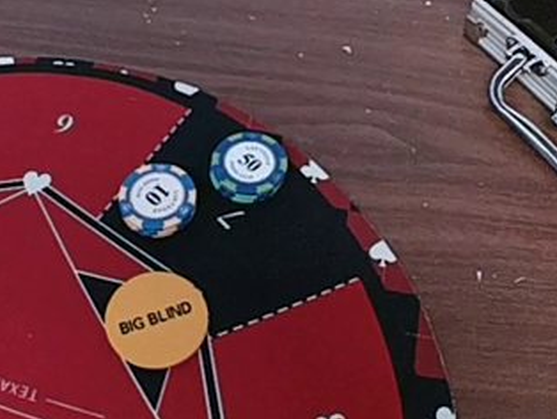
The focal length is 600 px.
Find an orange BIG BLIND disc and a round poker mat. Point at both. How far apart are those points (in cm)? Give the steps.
Orange BIG BLIND disc: pixel (156, 320), depth ≈ 27.2 cm
Round poker mat: pixel (329, 395), depth ≈ 25.3 cm
Difference across the image ≈ 8.4 cm
Depth difference = 27.2 − 25.3 = 1.9 cm
Distance = √(difference across the image² + depth difference²) = √(8.4² + 1.9²) = 8.6 cm
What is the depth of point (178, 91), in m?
0.362
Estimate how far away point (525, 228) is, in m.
0.306
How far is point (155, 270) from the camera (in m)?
0.292
